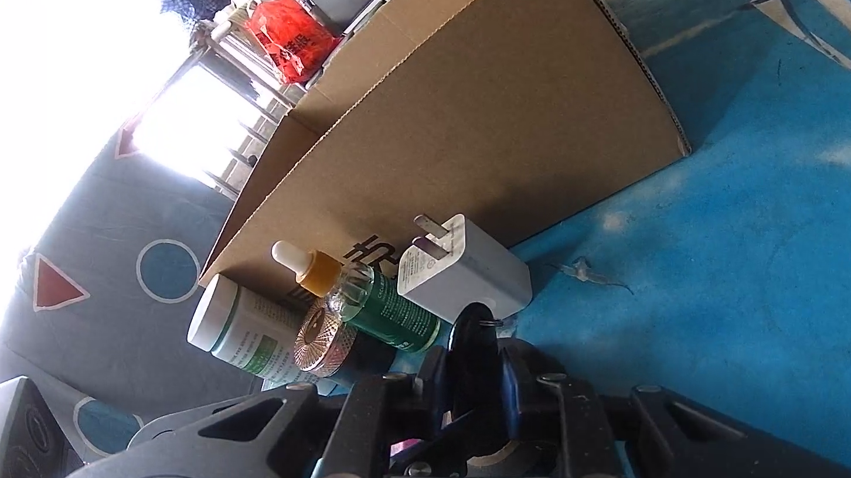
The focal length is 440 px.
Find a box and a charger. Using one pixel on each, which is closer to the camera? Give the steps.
Box: at (494, 95), depth ≈ 16.6 cm
Charger: at (456, 267), depth ≈ 19.1 cm
Compare the depths: 16.6 < 19.1
Answer: box
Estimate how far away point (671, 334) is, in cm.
15.4
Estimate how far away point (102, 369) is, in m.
0.909
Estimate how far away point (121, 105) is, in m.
1.416
